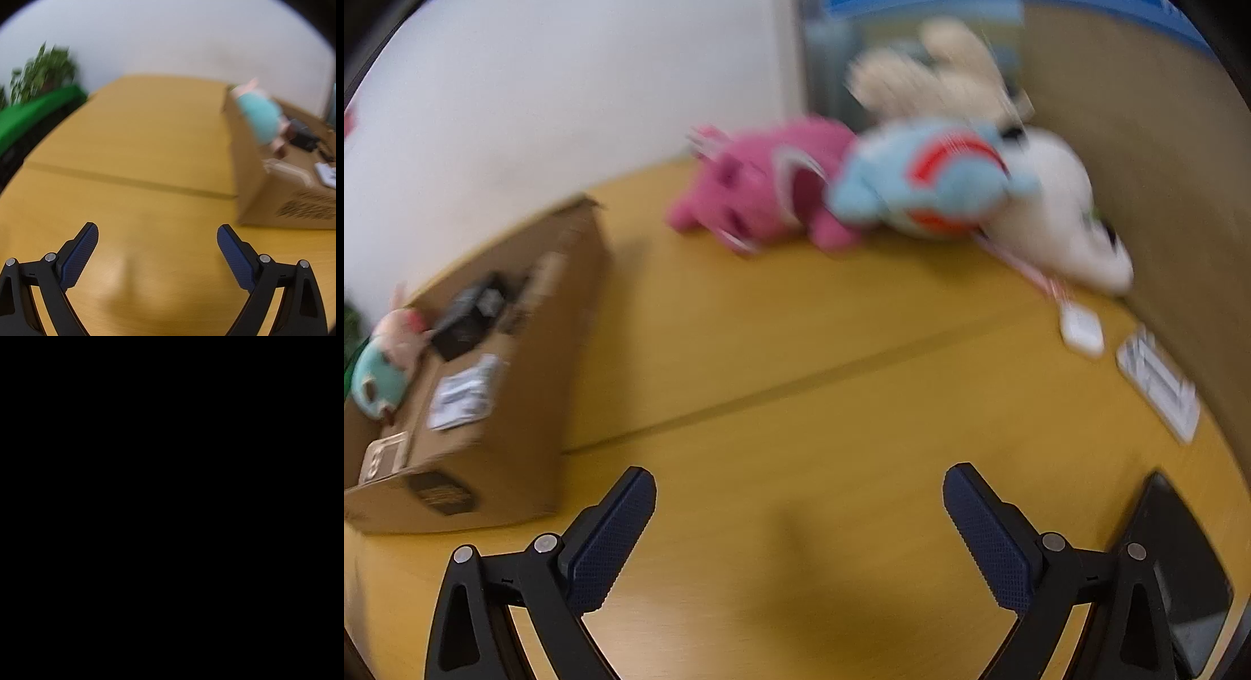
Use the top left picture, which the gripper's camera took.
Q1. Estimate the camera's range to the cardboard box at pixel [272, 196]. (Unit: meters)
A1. The depth is 0.129 m.

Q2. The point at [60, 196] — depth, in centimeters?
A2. 19.8 cm, roughly.

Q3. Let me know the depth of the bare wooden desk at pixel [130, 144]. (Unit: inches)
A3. Depth: 11.1 in.

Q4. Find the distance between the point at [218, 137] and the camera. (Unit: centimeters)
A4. Looks like 31.1 cm.

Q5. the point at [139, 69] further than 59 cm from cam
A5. yes

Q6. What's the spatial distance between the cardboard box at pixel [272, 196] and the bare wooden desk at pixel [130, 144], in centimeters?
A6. Approximately 23.9 cm.

